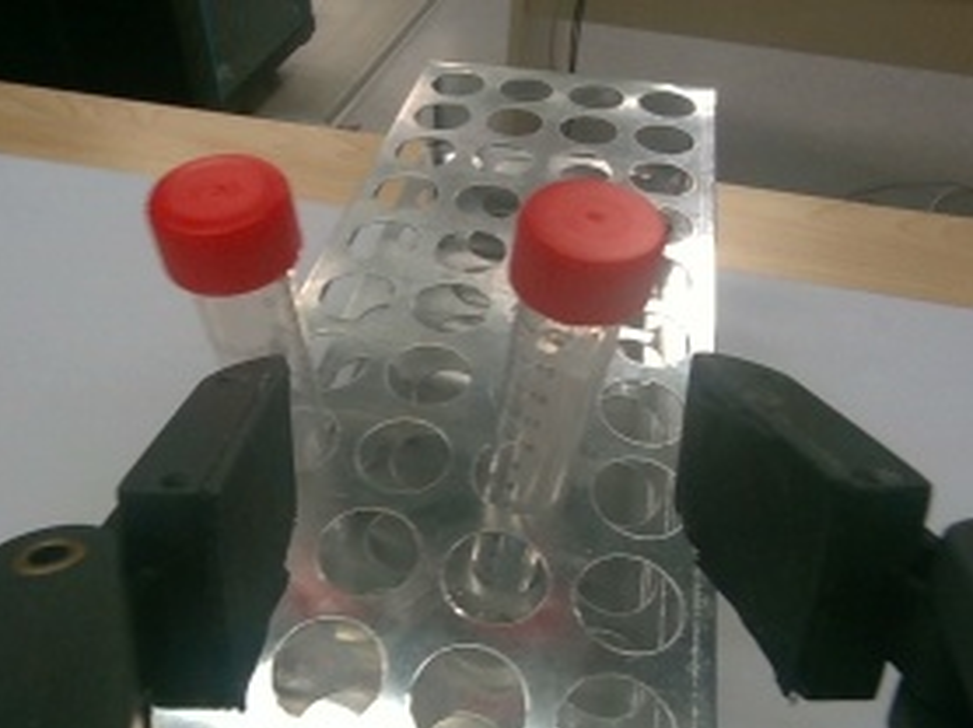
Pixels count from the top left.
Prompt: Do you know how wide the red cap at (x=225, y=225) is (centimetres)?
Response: About 1.9 cm across.

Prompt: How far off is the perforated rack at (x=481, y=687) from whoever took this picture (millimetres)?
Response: The depth is 124 mm.

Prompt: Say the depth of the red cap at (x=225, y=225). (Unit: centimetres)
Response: Close to 10.4 cm.

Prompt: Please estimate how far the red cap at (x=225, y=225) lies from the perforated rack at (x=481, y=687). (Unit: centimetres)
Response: Approximately 8.2 cm.

